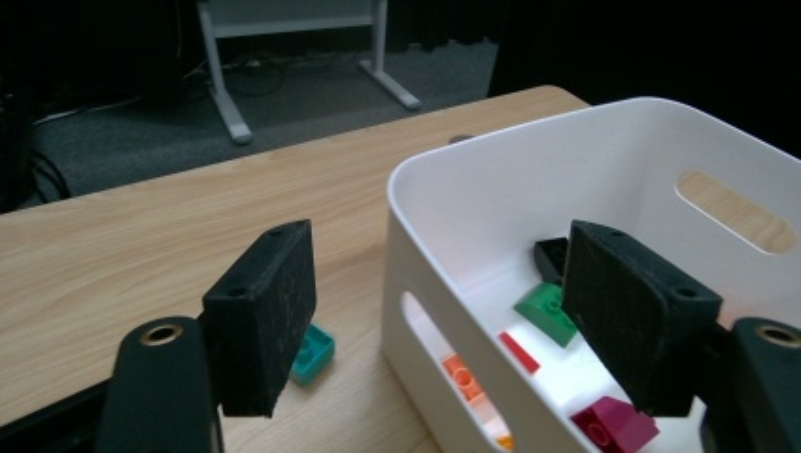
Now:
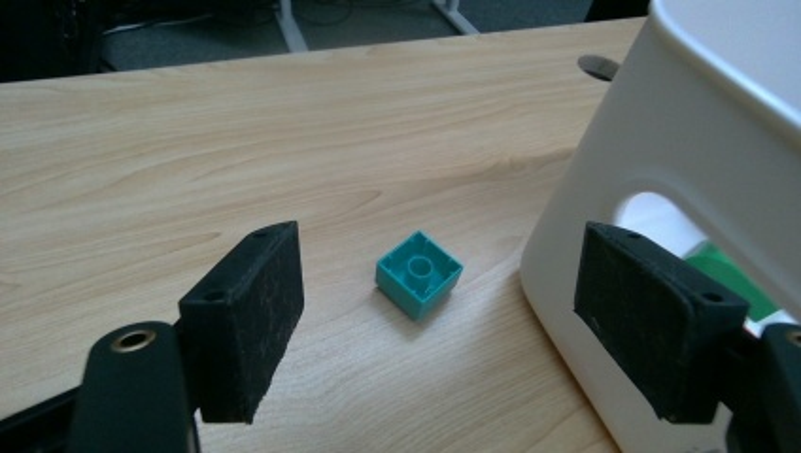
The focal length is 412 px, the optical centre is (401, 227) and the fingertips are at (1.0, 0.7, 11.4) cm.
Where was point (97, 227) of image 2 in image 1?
[36, 347]
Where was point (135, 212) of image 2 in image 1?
[69, 329]
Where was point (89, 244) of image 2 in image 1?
[30, 363]
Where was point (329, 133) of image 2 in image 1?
[237, 235]
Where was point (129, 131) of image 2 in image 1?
[61, 256]
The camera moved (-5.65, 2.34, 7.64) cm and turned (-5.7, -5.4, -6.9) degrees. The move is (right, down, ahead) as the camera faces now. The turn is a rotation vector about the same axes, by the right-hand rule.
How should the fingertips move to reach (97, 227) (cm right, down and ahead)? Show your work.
Match in image 1: (36, 347)
Lens distortion: small
Without the rotation = (36, 347) rotated by (5.7, 5.4, 6.9) degrees = (98, 259)
Shift in y = 259 - 227 = 32 px
Pixels from centre = 259 - 227 = 32 px
Depth = (focal length * move down - pixels from centre * move ahead) / shift = (412 * 2.34 - 32 * 7.64) / 32 = (964.08 - 244.48) / 32 = 719.6 / 32 = 22.5 cm
Right of the camera ≈ -16.8 cm
Down from the camera ≈ 0.0 cm
Offset = (right, down, depth) - fingertips = (-16.8, 0.0, 22.5) - (1.0, 0.7, 11.4) = (-17.8, -0.7, 11.1) cm
Between the fingers? no
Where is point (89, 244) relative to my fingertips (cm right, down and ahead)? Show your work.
Match in image 1: (30, 363)
Lens distortion: small
Without the rotation = (30, 363) rotated by (5.7, 5.4, 6.9) degrees = (92, 272)
Shift in y = 272 - 244 = 28 px
Pixels from centre = 272 - 227 = 45 px
Depth = (focal length * move down - pixels from centre * move ahead) / shift = (412 * 2.34 - 45 * 7.64) / 28 = (964.08 - 343.8) / 28 = 620.28 / 28 = 22.2 cm
Right of the camera ≈ -17.0 cm
Down from the camera ≈ 0.9 cm
Offset = (right, down, depth) - fingertips = (-17.0, 0.9, 22.2) - (1.0, 0.7, 11.4) = (-18.0, 0.2, 10.8) cm
Between the fingers? no
